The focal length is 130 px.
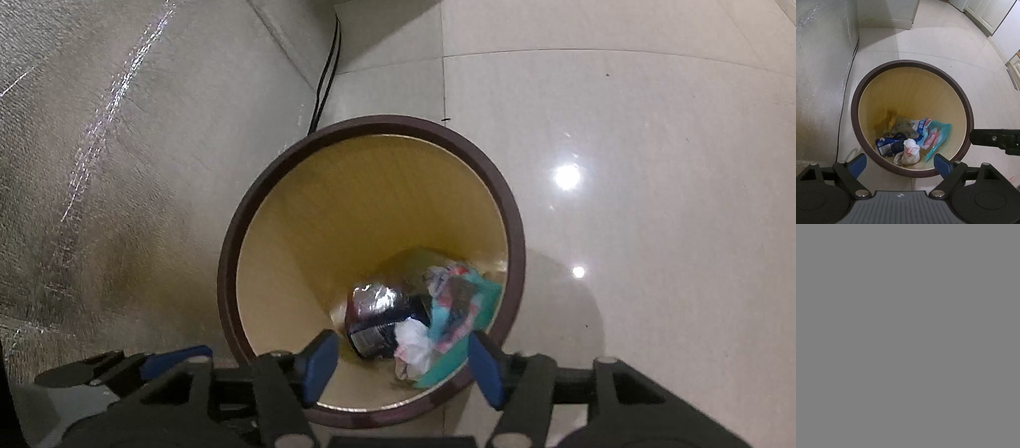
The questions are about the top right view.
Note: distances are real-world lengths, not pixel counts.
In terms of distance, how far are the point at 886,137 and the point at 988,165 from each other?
333mm

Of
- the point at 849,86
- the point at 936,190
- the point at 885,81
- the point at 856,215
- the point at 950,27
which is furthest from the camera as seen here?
the point at 950,27

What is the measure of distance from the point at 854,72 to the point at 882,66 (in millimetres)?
359

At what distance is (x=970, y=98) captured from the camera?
63.8 cm

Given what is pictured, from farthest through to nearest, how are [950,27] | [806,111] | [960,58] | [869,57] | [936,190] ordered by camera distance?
[950,27] → [960,58] → [869,57] → [806,111] → [936,190]

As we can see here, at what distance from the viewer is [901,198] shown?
53 mm

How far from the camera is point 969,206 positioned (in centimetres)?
4.3

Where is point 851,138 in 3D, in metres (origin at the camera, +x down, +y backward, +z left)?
(0.091, -0.421, 0.202)

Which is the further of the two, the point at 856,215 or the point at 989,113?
the point at 989,113

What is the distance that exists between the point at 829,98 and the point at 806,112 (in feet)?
0.432

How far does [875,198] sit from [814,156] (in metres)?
0.272

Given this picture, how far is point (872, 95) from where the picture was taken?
281 mm

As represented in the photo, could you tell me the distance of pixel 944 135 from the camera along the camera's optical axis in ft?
0.998

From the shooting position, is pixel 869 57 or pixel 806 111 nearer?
pixel 806 111

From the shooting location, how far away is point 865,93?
0.240m

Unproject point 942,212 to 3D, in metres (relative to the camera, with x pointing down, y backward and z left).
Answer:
(0.043, -0.043, -0.016)

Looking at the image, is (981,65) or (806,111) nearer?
(806,111)

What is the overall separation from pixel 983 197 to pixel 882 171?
404 mm

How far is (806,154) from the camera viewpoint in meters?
0.197

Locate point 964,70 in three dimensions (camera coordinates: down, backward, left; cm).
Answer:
(-26.6, -73.1, -35.3)

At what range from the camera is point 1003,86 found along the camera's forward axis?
0.819 m

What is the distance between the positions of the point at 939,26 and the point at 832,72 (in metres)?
1.029

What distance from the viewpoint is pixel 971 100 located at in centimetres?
63.3
